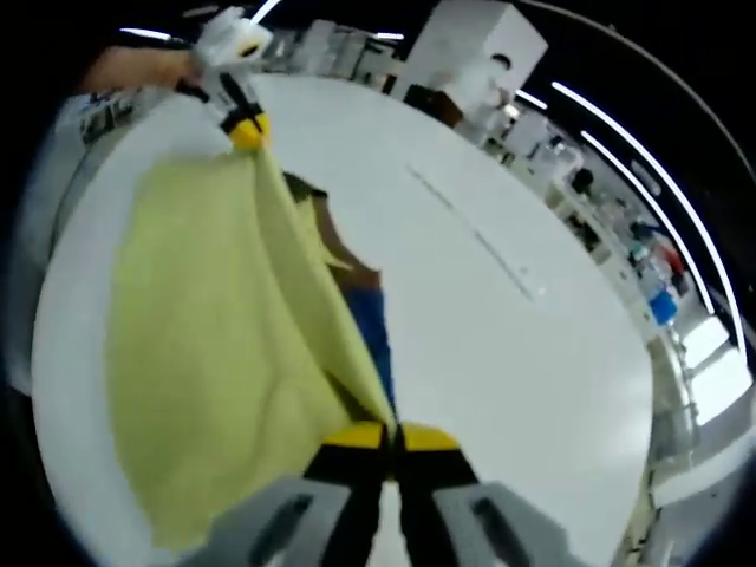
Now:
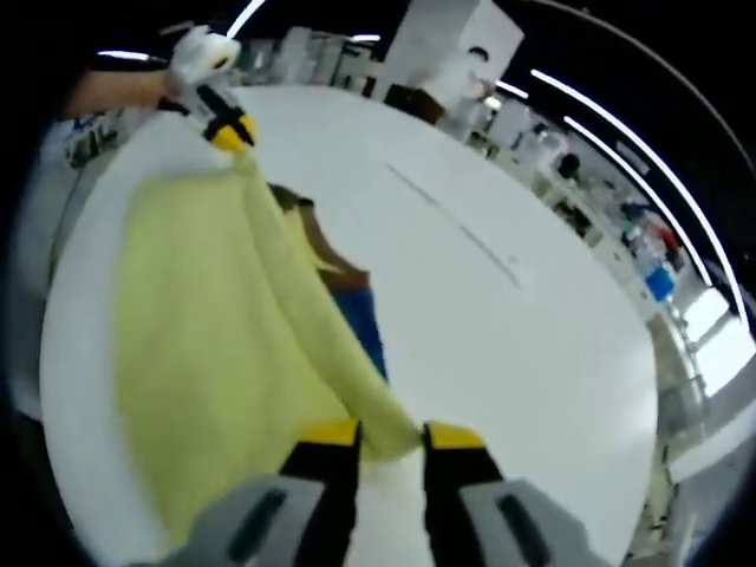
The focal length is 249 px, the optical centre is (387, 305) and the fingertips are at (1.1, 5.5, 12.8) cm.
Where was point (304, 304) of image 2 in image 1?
[311, 299]
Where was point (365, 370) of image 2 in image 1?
[370, 371]
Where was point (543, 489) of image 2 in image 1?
[522, 494]
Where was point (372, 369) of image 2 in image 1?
[378, 370]
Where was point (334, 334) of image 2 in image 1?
[341, 333]
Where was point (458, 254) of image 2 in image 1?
[471, 260]
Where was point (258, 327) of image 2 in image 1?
[258, 322]
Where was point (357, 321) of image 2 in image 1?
[365, 322]
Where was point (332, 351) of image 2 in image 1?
[338, 350]
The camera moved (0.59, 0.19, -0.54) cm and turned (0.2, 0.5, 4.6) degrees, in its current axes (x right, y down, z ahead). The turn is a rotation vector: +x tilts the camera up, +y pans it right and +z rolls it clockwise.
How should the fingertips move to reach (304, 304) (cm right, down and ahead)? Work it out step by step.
Match in image 1: (311, 299)
Lens distortion: small
Without the rotation = (311, 299) rotated by (-0.2, -0.5, -4.6) degrees = (308, 306)
Shift in x = 308 - 304 = 4 px, too small to triangulate
Estimated depth ≈ 16.2 cm
Right of the camera ≈ -5.7 cm
Down from the camera ≈ -0.1 cm
Offset = (right, down, depth) - fingertips = (-5.7, -0.1, 16.2) - (1.1, 5.5, 12.8) = (-6.8, -5.6, 3.4) cm
Would closing now pinch that exact spot? no
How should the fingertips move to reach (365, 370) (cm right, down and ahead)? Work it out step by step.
Match in image 1: (370, 371)
Lens distortion: small
Without the rotation = (370, 371) rotated by (-0.2, -0.5, -4.6) degrees = (373, 373)
Shift in x = 373 - 365 = 8 px, too small to triangulate
Estimated depth ≈ 13.6 cm
Right of the camera = (x - centre x) × depth / focal length = (365 - 387) × 13.6 / 249 = -1.2 cm
Down from the camera = (y - centre y) × depth / focal length = (370 - 305) × 13.6 / 249 = 3.6 cm
Offset = (right, down, depth) - fingertips = (-1.2, 3.6, 13.6) - (1.1, 5.5, 12.8) = (-2.3, -1.9, 0.8) cm
Would closing now pinch that exact spot? no
